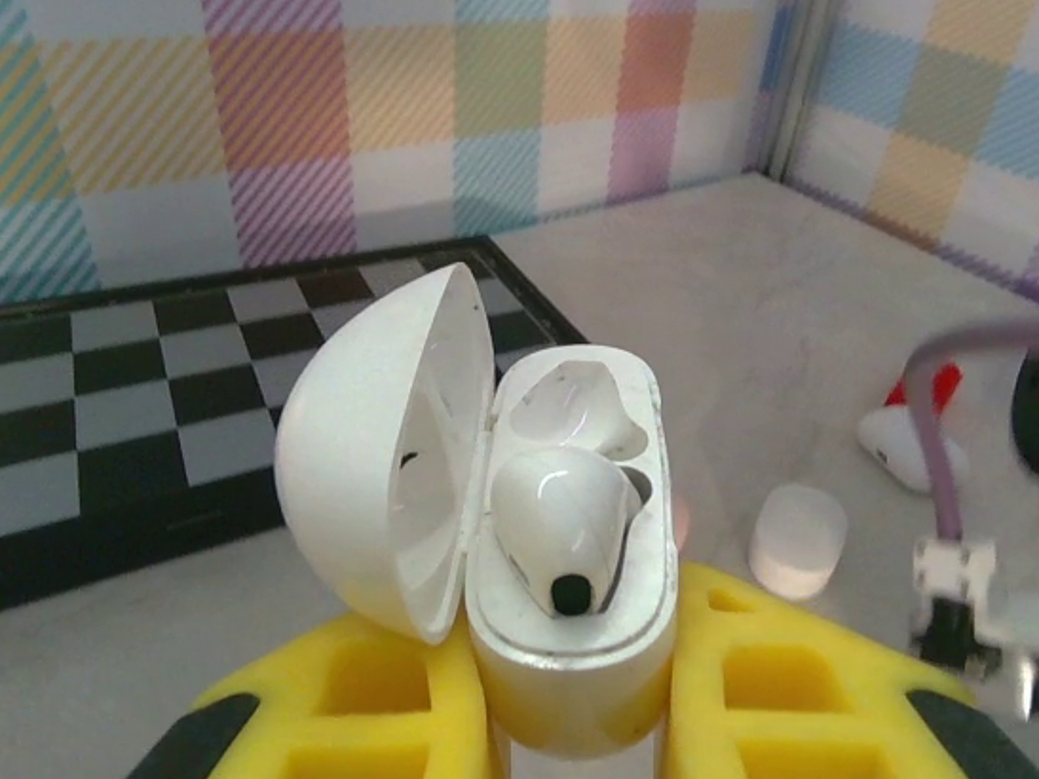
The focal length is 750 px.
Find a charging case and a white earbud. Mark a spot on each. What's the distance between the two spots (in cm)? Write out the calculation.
Charging case: pixel (397, 432), depth ≈ 6.1 cm
White earbud: pixel (566, 504), depth ≈ 6.5 cm
Gap in the image plane ≈ 1.5 cm
Depth gap = 6.5 - 6.1 = 0.4 cm
Total distance = sqrt(gap in the image plane^2 + depth gap^2) = sqrt(1.5^2 + 0.4^2) = 1.6 cm
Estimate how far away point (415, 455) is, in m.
0.066
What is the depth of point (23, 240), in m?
0.438
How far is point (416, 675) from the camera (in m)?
0.069
